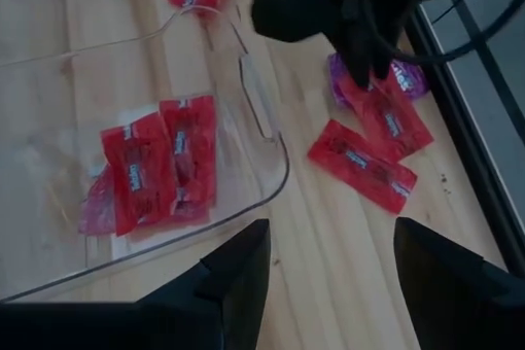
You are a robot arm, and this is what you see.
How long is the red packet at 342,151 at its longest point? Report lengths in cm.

Around 11.1 centimeters

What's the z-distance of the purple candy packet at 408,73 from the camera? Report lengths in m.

Around 0.388 meters

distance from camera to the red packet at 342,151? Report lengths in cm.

Around 35.2 centimeters

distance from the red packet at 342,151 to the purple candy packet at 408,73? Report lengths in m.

Around 0.129 meters

